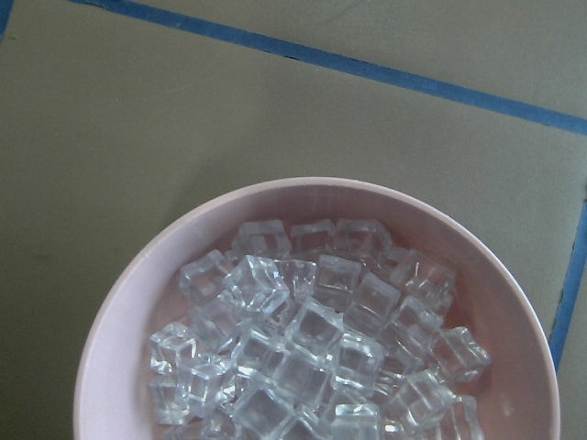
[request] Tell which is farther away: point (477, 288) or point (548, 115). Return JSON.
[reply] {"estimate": "point (548, 115)"}
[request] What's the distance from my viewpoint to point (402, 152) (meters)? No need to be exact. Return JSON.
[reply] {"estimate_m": 0.27}
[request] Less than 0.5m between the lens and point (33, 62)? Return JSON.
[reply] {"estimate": true}
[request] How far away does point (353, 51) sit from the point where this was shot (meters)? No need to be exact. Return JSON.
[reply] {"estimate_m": 0.28}
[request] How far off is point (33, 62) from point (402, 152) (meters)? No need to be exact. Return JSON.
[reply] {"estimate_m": 0.25}
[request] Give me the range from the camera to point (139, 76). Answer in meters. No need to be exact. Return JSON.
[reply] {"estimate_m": 0.28}
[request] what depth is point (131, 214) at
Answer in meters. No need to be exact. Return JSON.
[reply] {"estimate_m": 0.28}
